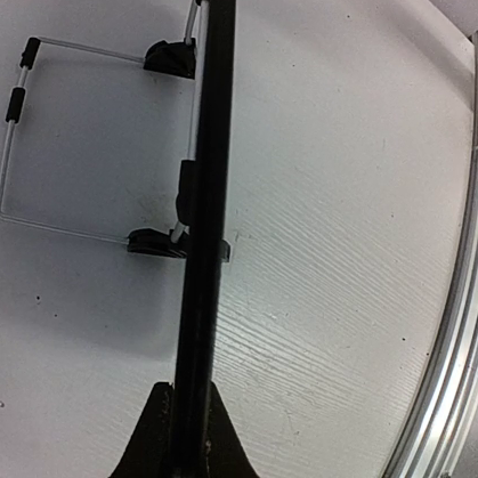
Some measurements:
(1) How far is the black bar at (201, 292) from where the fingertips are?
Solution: about 4.7 centimetres
